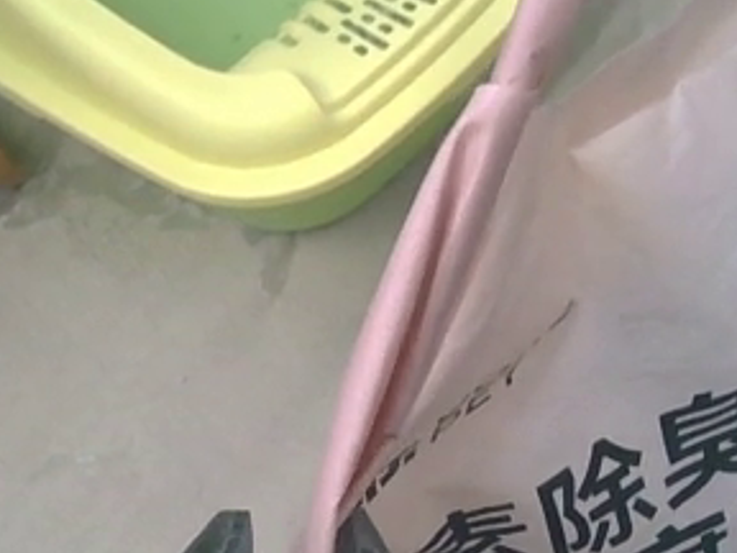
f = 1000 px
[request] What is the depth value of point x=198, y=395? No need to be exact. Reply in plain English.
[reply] Maybe 42 cm.
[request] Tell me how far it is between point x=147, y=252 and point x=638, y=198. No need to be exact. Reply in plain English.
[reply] Approximately 33 cm.
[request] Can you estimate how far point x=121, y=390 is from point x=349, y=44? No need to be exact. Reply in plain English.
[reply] 18 cm
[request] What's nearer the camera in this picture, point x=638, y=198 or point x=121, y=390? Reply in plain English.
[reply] Point x=638, y=198 is closer to the camera.
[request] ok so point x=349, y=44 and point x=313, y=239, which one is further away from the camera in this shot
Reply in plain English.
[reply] Point x=313, y=239, by depth.
